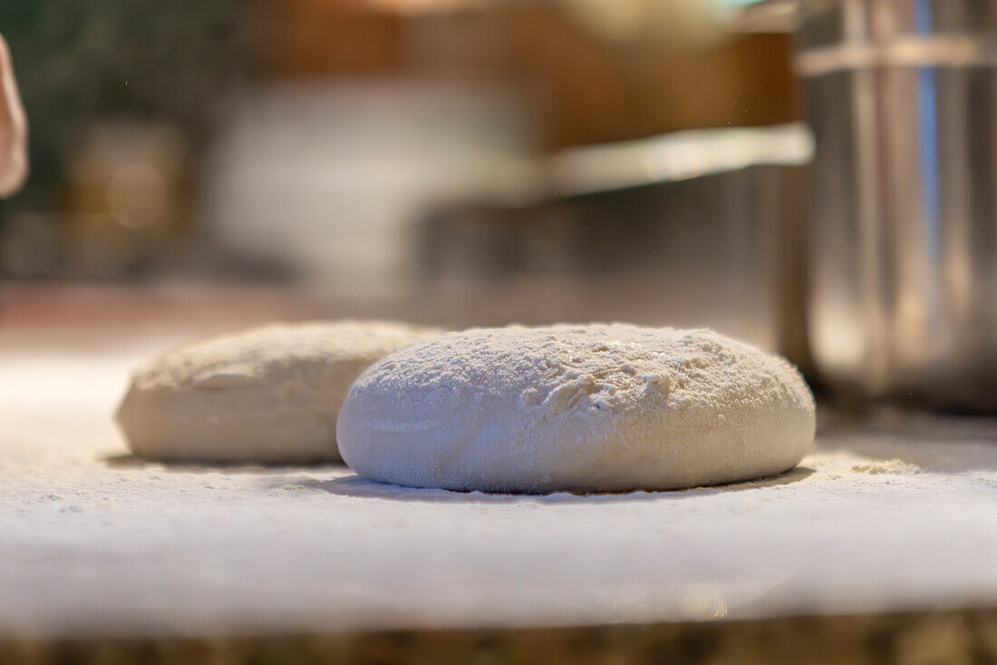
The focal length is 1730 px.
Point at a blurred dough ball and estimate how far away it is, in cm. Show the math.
Position in the image: (255, 393)
Opposite edges: (122, 428), (437, 333)
Span in pixels = sqrt((437 - 122)^2 + (428 - 333)^2) = 329 px
Real span ≈ 10.7 cm
Distance = focal length * real span / span in pixels = 1730 * 10.7 / 329 = 56.3 cm
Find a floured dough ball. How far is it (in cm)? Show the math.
Position in the image: (577, 411)
Opposite edges: (342, 415), (813, 407)
Span in pixels = sqrt((813 - 342)^2 + (415 - 407)^2) = 471 px
Real span ≈ 12.7 cm
Distance = focal length * real span / span in pixels = 1730 * 12.7 / 471 = 46.6 cm
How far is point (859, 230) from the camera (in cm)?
65.5
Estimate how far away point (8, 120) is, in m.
0.626
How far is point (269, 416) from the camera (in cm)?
55.9
